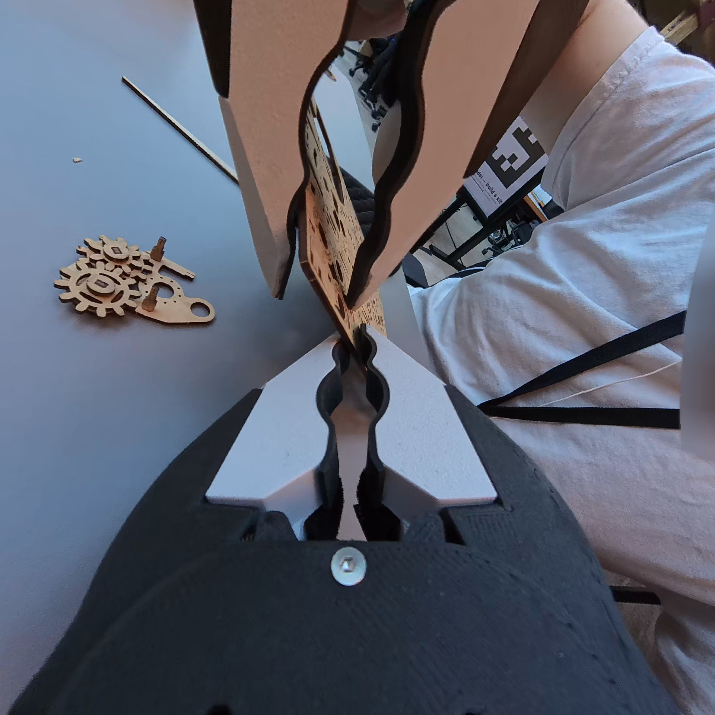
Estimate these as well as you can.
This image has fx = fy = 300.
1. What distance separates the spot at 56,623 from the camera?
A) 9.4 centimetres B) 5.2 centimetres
A)
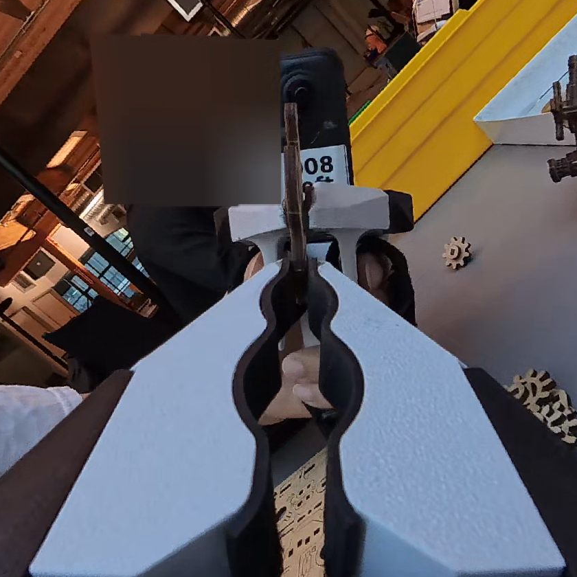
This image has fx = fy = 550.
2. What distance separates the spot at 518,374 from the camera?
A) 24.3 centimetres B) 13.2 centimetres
A)
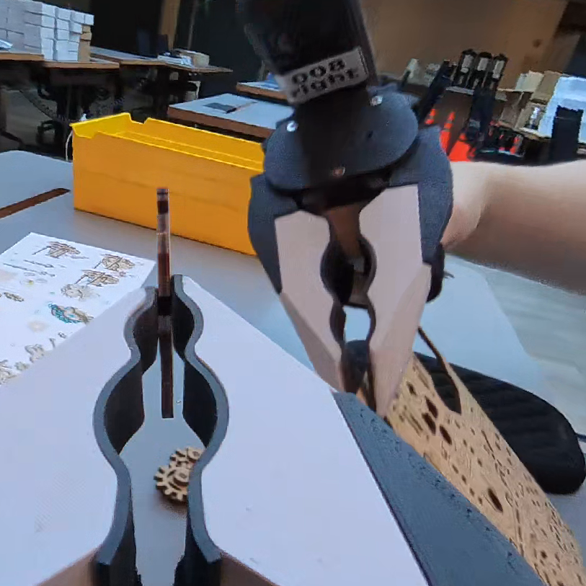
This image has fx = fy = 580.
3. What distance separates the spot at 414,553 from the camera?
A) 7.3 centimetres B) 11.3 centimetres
A)
